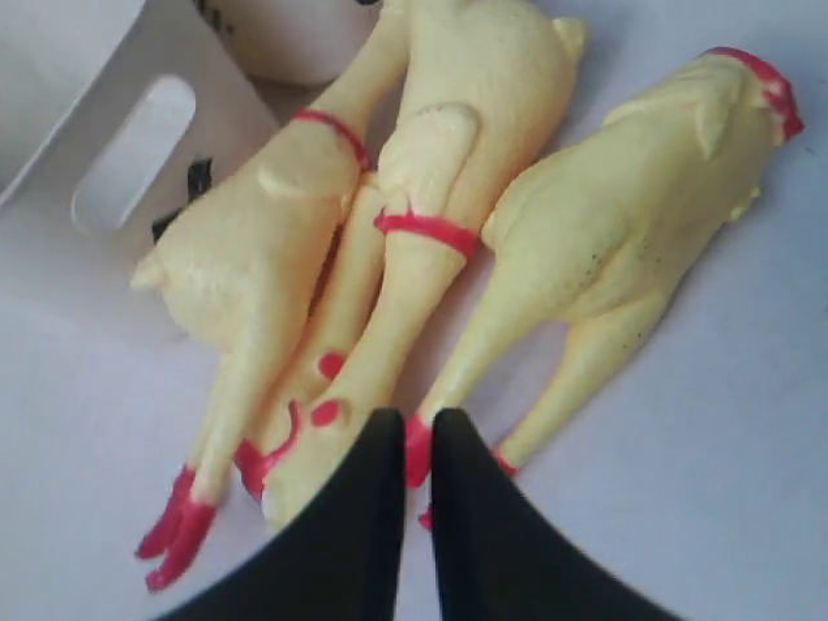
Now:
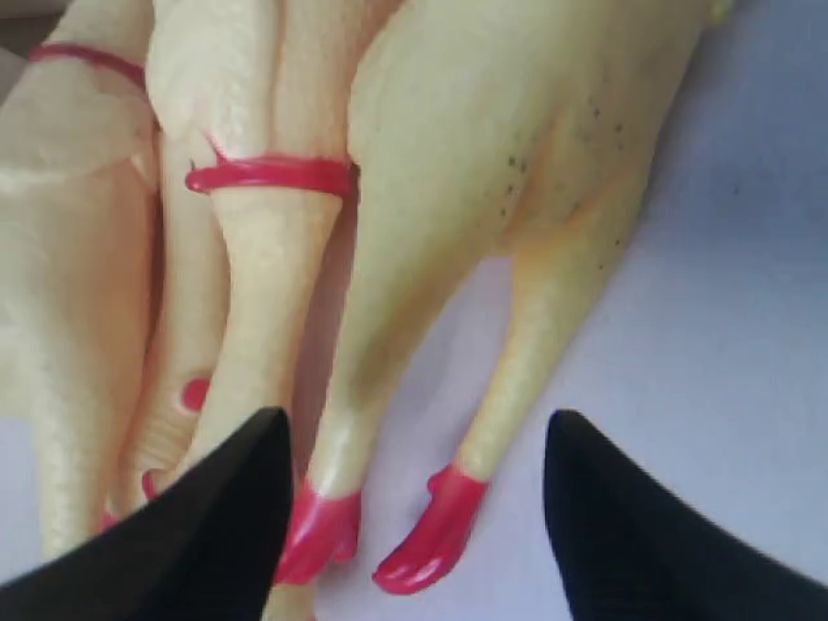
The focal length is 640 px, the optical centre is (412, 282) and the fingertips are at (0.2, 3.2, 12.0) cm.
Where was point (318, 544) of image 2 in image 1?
[417, 457]
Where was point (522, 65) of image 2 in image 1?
[613, 206]
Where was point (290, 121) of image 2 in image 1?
[456, 202]
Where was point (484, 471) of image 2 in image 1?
[515, 460]
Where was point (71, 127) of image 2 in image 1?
[317, 166]
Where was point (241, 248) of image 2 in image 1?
[400, 272]
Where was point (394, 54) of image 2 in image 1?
[543, 178]
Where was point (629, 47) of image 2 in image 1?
[674, 215]
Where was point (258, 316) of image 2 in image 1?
[395, 319]
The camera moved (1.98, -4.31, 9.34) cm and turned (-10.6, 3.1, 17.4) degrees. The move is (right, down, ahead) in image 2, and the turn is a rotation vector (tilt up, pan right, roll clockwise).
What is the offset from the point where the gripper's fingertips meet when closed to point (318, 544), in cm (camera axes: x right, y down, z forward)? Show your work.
Match in image 1: (417, 457)
Lens distortion: small
With the camera's turn undone = (417, 457) rotated by (10.6, -3.1, -17.4) degrees = (416, 332)
Shift in y = 332 - 544 = -212 px
Pixels from centre = 332 - 282 = 50 px
Depth = (focal length * move down - pixels from centre * move ahead) / shift = (640 * (-4.31) - 50 * 9.34) / (-212) = (-2758.4 - 467) / (-212) = -3225.4 / (-212) = 15.2 cm
Right of the camera = (x - centre x) * depth / focal length = (318 - 412) * 15.2 / 640 = -2.2 cm
Down from the camera = (y - centre y) * depth / focal length = (544 - 282) * 15.2 / 640 = 6.2 cm
Offset = (right, down, depth) - fingertips = (-2.2, 6.2, 15.2) - (0.2, 3.2, 12.0) = (-2.4, 3.0, 3.2) cm
Between the fingers? no
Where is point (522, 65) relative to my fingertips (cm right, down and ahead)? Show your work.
Match in image 1: (613, 206)
Lens distortion: small
With the camera's turn undone = (613, 206) rotated by (10.6, -3.1, -17.4) degrees = (534, 31)
Shift in y = 31 - 65 = -34 px
Pixels from centre = 31 - 282 = -251 px
Depth = (focal length * move down - pixels from centre * move ahead) / shift = (640 * (-4.31) - (-251) * 9.34) / (-34) = (-2758.4 - (-2344.34)) / (-34) = -414.06 / (-34) = 12.2 cm
Right of the camera = (x - centre x) * depth / focal length = (522 - 412) * 12.2 / 640 = 2.1 cm
Down from the camera = (y - centre y) * depth / focal length = (65 - 282) * 12.2 / 640 = -4.1 cm
Offset = (right, down, depth) - fingertips = (2.1, -4.1, 12.2) - (0.2, 3.2, 12.0) = (1.9, -7.3, 0.2) cm
Between the fingers? no
